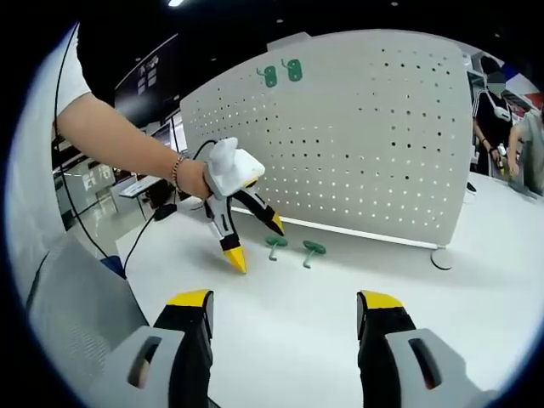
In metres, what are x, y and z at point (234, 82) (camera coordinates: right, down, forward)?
(-0.106, -0.281, 0.317)

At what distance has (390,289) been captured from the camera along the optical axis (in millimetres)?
204

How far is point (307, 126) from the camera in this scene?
0.29m

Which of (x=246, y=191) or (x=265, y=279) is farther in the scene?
(x=246, y=191)

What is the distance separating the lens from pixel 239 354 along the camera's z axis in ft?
0.50

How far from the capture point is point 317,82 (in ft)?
0.79

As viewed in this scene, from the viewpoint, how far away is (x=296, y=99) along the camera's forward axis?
0.27m

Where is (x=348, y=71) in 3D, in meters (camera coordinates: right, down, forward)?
(0.104, -0.213, 0.204)

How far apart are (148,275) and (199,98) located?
0.46 metres

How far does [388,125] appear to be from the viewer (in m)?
0.22

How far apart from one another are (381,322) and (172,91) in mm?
849

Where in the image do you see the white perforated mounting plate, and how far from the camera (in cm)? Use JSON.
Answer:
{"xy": [365, 144], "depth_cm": 25.0}

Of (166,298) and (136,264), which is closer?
(166,298)

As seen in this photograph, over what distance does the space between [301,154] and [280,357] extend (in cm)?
31.9

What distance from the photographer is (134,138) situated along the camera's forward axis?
197 mm

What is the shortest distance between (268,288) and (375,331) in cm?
20.7

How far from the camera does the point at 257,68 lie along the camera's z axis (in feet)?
0.90

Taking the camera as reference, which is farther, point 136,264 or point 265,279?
point 136,264
